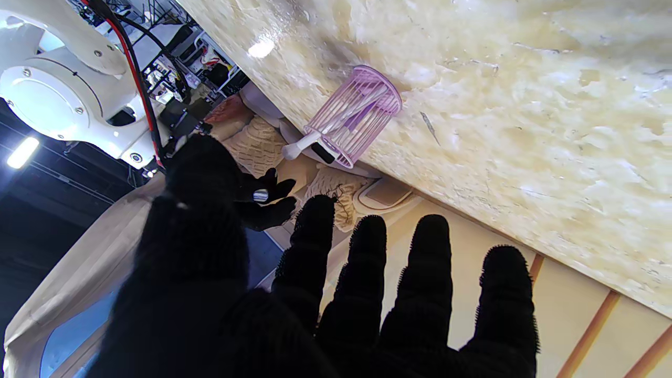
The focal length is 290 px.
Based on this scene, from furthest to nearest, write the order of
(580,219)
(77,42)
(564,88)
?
(580,219), (77,42), (564,88)

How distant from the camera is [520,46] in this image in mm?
188

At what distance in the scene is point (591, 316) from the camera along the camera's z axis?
1.187 feet

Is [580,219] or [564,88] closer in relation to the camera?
[564,88]

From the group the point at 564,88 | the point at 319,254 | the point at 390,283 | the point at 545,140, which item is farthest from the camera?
the point at 390,283

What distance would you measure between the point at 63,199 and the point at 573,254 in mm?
4023

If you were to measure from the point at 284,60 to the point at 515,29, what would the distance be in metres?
0.404

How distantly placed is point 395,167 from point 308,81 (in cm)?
23.1

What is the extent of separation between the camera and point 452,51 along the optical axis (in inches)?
9.02

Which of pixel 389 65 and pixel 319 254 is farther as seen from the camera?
pixel 389 65

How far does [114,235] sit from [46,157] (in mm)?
2588

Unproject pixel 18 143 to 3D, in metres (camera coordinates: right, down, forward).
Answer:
(-2.891, -0.459, 2.575)

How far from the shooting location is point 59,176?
2862 millimetres

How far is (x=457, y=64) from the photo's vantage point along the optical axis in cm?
23.8

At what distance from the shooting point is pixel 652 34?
0.134 metres

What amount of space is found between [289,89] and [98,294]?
98.6 centimetres

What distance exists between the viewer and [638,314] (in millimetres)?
343

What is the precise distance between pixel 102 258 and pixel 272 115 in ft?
2.865

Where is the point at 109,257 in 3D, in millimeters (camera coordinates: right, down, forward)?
(-852, 243, 1085)

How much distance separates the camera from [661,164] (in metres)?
0.185

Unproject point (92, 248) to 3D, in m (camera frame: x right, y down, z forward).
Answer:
(-0.960, 0.216, 1.131)

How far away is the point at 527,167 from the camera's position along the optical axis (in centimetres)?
28.6

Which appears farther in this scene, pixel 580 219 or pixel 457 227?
pixel 457 227
